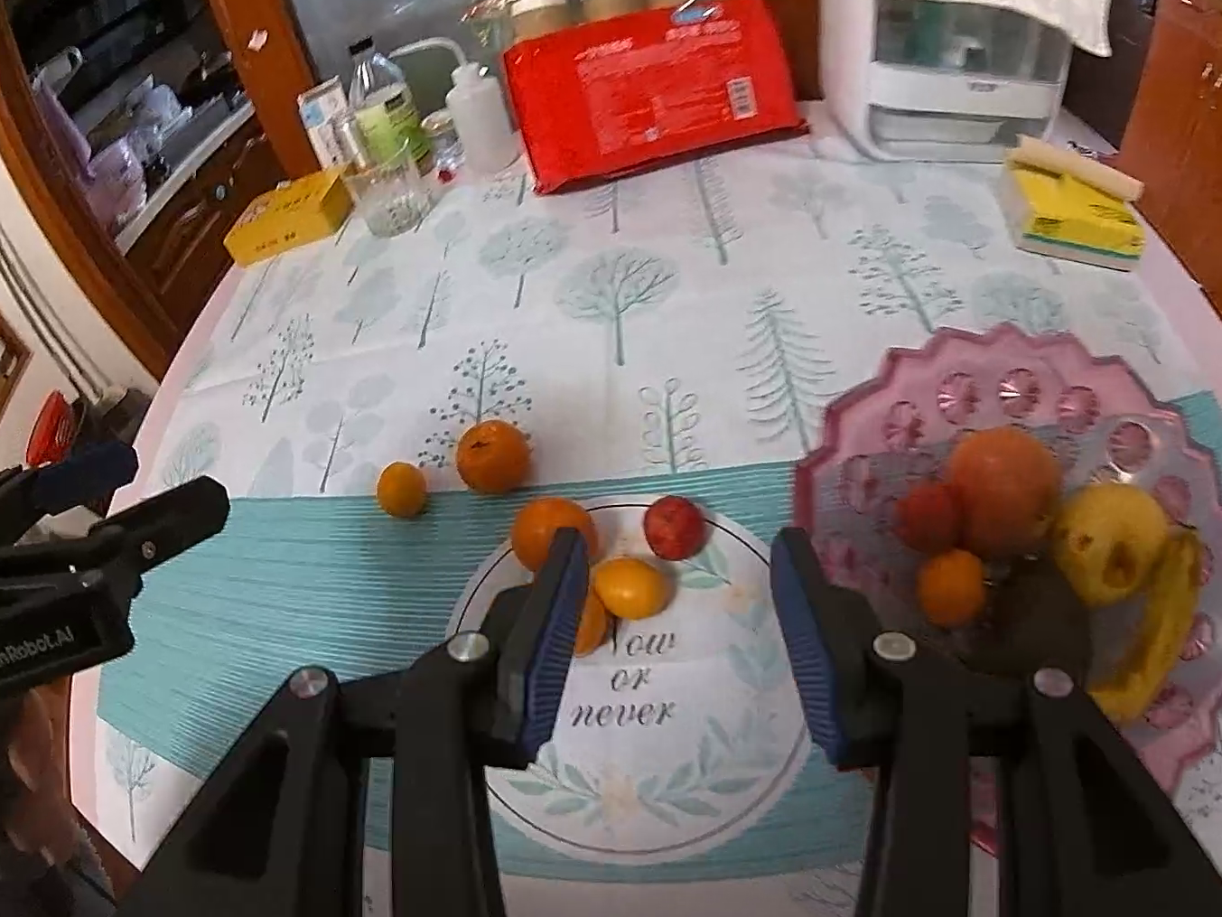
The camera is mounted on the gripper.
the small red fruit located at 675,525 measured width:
3.3 cm.
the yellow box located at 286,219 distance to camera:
52.2 cm.
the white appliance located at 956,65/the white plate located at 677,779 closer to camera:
The white plate.
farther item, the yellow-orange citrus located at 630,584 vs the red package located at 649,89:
The red package.
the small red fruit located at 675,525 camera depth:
27.7 cm.
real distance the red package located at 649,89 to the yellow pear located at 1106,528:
50.4 cm.
